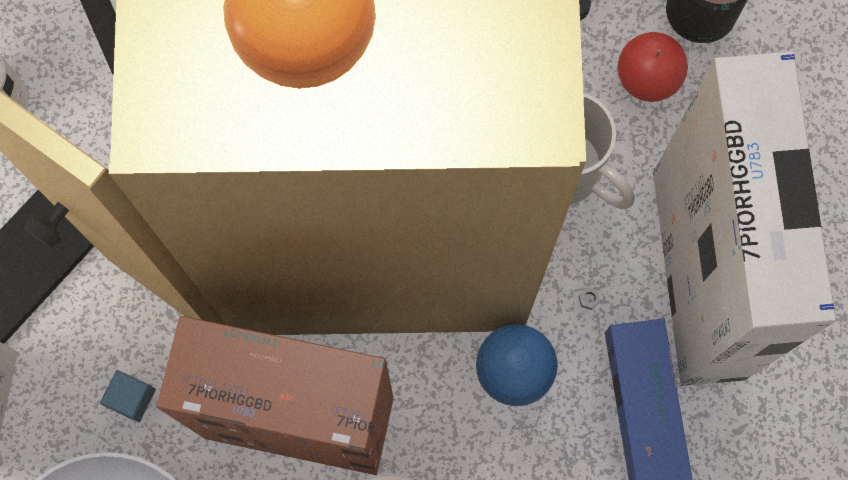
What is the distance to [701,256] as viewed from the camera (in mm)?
1062

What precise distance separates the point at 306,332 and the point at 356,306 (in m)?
0.120

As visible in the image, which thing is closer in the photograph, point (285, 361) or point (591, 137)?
point (285, 361)

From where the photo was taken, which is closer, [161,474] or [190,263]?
[190,263]

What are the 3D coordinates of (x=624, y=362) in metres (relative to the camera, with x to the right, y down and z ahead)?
(0.163, 0.100, 1.156)

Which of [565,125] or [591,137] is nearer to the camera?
[565,125]

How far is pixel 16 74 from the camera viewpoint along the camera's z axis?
1.223 meters

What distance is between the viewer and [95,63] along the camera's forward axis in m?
1.259

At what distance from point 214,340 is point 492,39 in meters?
0.344

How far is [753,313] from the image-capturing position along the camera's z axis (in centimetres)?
92.2

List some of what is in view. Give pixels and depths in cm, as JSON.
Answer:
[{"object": "cube", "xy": [127, 396], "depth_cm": 115.8}, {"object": "box", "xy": [278, 394], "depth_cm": 97.0}]

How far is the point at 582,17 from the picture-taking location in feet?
4.141

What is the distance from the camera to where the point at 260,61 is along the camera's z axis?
691mm

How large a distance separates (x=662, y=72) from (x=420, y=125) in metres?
0.515

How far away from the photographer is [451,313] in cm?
111.7

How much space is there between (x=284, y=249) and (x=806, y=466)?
0.522 metres

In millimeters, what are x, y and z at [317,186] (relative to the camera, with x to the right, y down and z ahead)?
(-57, -29, 757)

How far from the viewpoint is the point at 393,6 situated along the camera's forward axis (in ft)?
2.459
